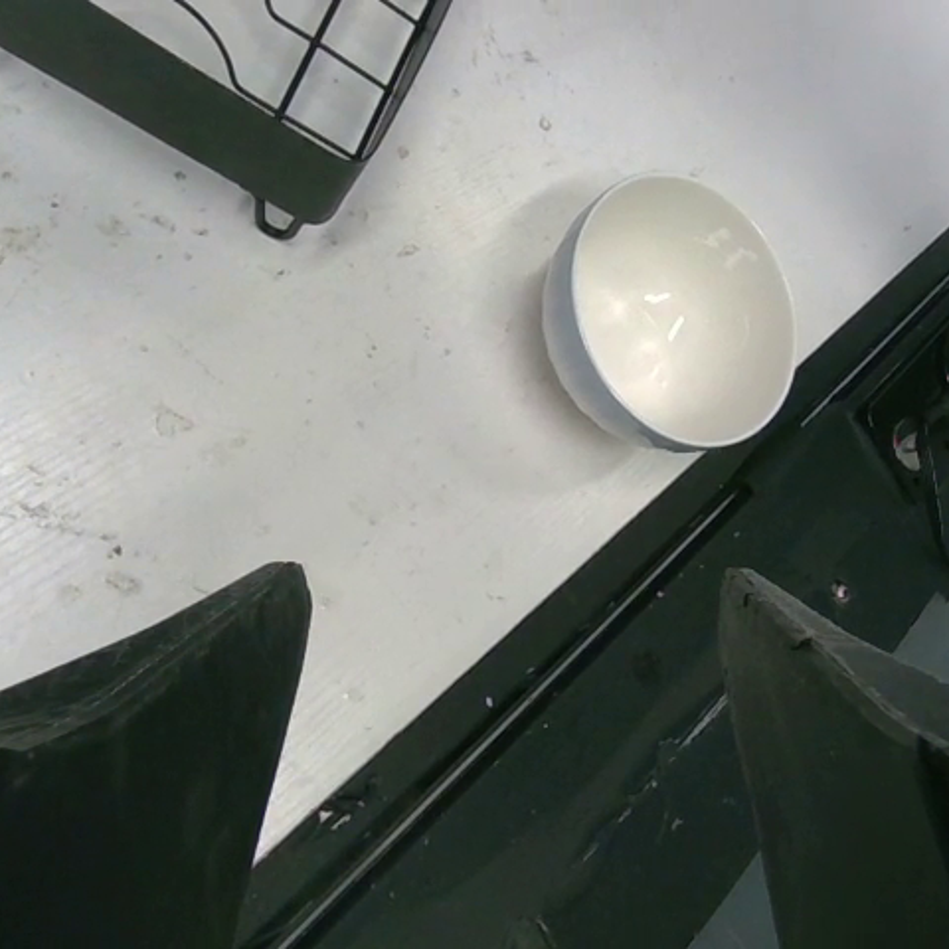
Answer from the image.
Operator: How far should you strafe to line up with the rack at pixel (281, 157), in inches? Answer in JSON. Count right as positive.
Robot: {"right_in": -3.2}
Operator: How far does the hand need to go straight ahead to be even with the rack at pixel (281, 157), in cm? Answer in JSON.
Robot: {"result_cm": 17.8}
